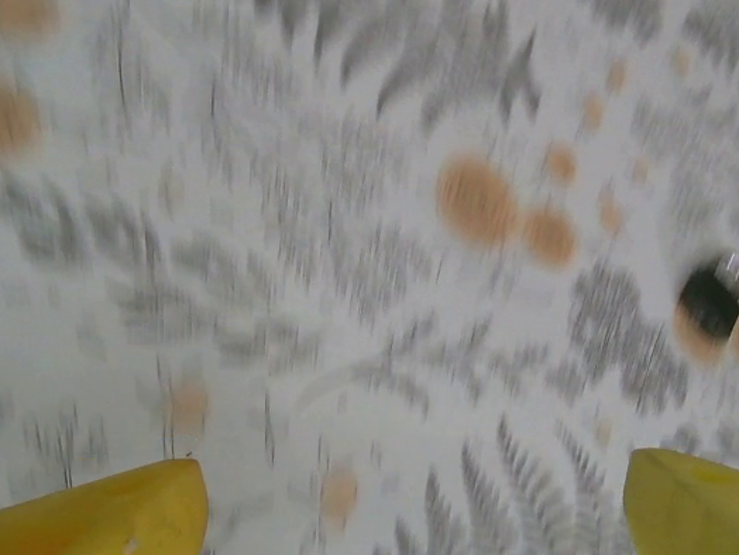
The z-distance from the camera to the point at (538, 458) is 22.1 cm.
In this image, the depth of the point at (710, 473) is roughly 7.7 cm.
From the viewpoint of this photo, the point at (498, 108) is 25.5 cm away.
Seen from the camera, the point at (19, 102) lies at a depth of 17.5 cm.
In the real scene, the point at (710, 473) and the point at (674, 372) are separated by 21.4 cm, point to point.
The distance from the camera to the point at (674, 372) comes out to 26.4 cm.
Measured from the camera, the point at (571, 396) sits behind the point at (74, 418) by 7.3 cm.
